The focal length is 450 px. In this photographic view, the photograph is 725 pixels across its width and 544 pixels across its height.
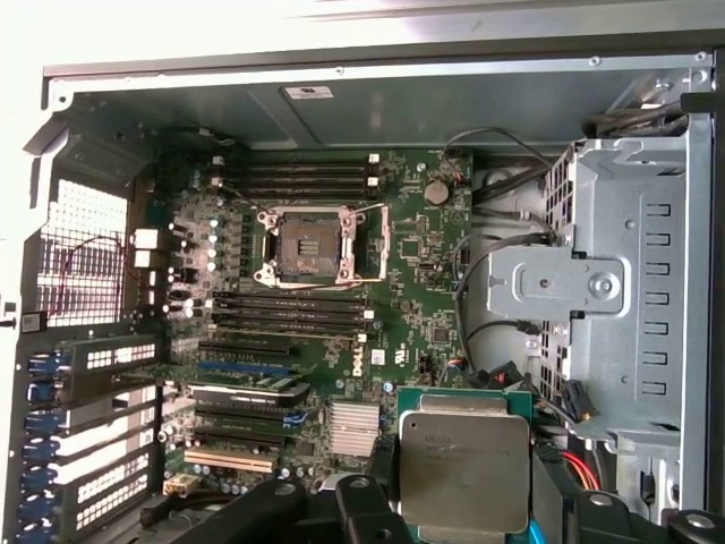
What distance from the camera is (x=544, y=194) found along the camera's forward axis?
1.264 ft

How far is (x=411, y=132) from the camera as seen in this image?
360mm

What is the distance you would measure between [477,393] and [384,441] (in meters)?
0.038

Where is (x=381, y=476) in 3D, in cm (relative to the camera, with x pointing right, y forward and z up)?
(0.6, 12.8, -5.6)

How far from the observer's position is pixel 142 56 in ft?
1.530

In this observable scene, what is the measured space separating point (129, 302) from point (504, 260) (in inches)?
12.91

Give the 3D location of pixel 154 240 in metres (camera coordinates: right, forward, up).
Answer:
(-0.188, 0.408, 0.036)

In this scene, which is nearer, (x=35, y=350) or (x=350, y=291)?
(x=35, y=350)

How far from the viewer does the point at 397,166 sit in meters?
0.398

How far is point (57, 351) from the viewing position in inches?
12.88

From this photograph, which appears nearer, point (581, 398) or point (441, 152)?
point (581, 398)

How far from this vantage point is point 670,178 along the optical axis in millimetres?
283

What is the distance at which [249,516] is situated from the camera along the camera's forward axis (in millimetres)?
98

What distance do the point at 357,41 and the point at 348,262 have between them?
0.213m

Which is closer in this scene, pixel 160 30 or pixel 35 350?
pixel 35 350

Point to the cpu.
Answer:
[465,472]

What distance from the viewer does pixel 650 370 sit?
281 mm

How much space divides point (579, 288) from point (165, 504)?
1.209 feet
